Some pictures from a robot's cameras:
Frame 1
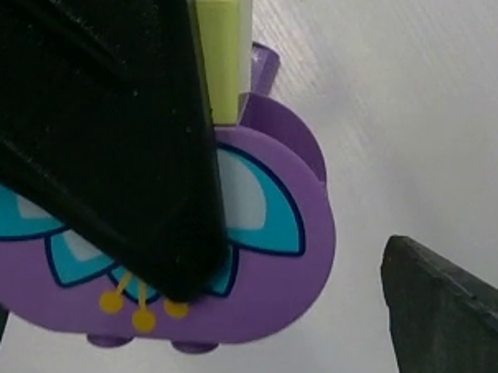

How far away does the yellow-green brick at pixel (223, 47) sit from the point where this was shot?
Somewhere near 9.8 centimeters.
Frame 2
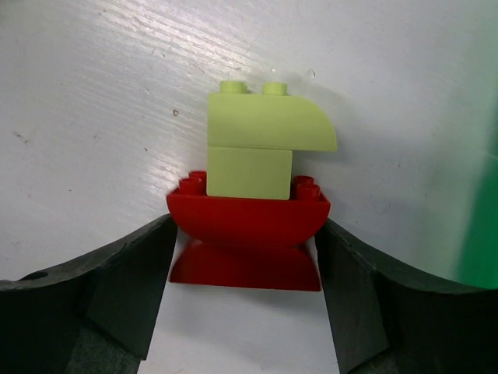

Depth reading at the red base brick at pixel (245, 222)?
About 12.0 centimeters from the camera.
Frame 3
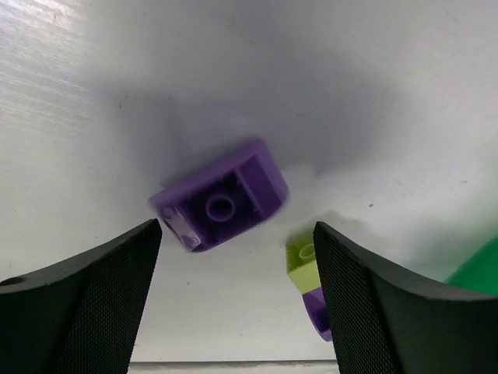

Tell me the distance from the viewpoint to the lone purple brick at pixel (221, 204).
I'd say 13.5 centimeters.
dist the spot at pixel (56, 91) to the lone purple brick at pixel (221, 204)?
About 7.8 centimeters apart.
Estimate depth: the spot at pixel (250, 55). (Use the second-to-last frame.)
13.1 centimeters, roughly.
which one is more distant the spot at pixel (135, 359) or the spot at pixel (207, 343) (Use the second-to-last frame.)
The spot at pixel (207, 343) is deeper.
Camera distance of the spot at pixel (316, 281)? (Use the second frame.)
It's roughly 13.0 centimeters from the lens.
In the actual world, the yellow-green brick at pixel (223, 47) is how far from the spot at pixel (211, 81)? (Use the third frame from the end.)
About 0.6 centimeters apart.
